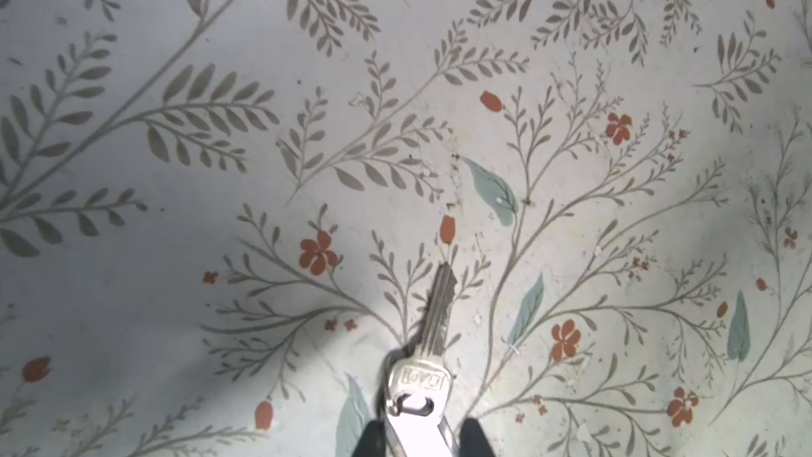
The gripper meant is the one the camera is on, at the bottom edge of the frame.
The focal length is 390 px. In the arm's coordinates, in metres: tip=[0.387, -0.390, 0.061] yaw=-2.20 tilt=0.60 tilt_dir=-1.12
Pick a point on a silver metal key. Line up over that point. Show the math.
Silver metal key: pixel (432, 336)
Going straight down, the gripper lands at: (378, 383)
Error right in the picture ≈ 0.019 m
Error up in the picture ≈ 0.014 m
Picture right, in the arm's axes = (cos(yaw), sin(yaw)) = (cos(-2.20), sin(-2.20)) = (-0.589, -0.808)
Picture up, in the arm's axes = (-sin(yaw), cos(yaw)) = (0.808, -0.589)
Move = error right × picture right + error up × picture up = 0.019 × (-0.589, -0.808) + 0.014 × (0.808, -0.589) = (0.000, -0.024) m
New position = tip + move = (0.387, -0.390) + (0.000, -0.024) = (0.387, -0.414) m
Length of the move = √(0.000² + (-0.024)²) = 0.024 m
Lined up before moving (within 0.02 m)? 0.024 ≥ 0.02, so no
